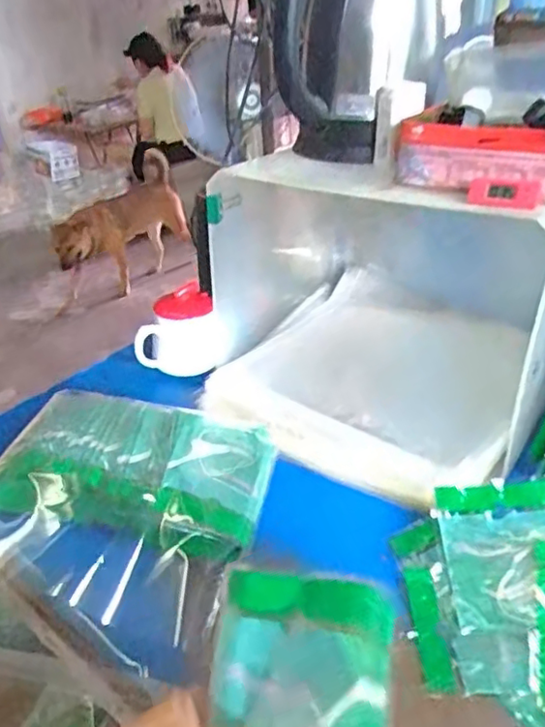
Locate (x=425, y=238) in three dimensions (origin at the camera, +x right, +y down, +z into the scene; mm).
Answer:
(201, -169, 837)

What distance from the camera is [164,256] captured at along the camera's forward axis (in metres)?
2.810

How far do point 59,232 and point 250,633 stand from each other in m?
2.120

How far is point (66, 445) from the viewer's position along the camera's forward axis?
2.016 feet

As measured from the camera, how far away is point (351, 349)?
34.85 inches

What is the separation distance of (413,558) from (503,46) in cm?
46.0

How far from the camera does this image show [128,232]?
271.2 cm

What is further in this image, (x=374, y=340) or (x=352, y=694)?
(x=374, y=340)

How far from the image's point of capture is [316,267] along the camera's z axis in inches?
38.13

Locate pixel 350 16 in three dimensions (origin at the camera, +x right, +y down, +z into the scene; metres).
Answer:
(0.076, -0.346, 0.605)

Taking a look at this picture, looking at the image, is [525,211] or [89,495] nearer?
[525,211]

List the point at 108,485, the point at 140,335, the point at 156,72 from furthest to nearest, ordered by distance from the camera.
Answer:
the point at 156,72 > the point at 140,335 > the point at 108,485

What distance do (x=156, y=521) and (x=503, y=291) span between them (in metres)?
0.549

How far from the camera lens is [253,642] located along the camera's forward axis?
383 mm

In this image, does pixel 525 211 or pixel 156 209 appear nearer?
pixel 525 211

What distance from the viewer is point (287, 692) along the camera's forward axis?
35.9 centimetres

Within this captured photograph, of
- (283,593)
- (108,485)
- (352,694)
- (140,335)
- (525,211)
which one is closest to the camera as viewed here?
(352,694)

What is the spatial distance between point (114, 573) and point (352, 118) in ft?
1.645

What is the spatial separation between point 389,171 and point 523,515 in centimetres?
34.2

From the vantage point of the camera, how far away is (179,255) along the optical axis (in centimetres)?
278.6

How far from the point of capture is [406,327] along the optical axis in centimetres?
89.0

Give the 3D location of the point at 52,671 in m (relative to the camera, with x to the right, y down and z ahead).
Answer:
(-0.176, 0.245, 0.480)

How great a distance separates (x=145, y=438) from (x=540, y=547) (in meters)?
0.366
